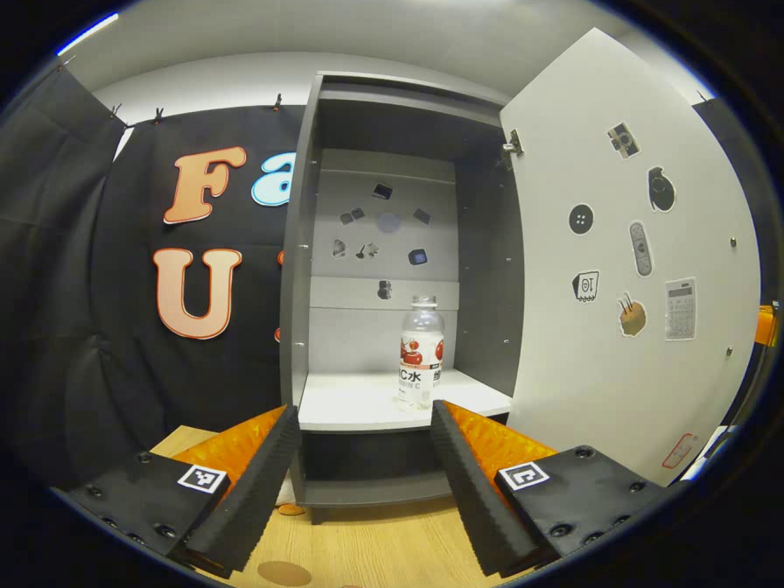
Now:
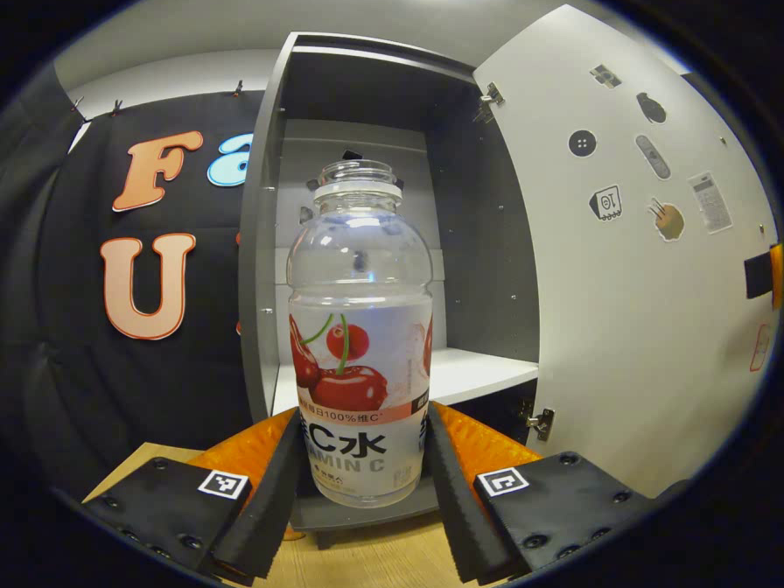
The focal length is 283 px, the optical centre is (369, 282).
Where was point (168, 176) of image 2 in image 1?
[215, 192]
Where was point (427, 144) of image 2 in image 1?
[456, 176]
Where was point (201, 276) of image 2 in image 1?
[247, 289]
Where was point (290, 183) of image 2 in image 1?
[326, 217]
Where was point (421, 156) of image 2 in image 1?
[449, 188]
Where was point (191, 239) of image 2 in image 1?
[237, 255]
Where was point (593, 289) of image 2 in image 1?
[559, 354]
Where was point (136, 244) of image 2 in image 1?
[187, 255]
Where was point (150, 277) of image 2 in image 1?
[199, 286]
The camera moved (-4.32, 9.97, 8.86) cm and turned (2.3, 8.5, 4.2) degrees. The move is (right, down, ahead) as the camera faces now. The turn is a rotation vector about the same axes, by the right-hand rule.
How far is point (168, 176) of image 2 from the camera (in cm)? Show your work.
Same point in image 1: (215, 192)
Lens distortion: too large to triangulate
Estimated depth ≈ 62.9 cm
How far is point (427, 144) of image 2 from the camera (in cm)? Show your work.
Same point in image 1: (456, 176)
Lens distortion: too large to triangulate
Estimated depth ≈ 66.9 cm
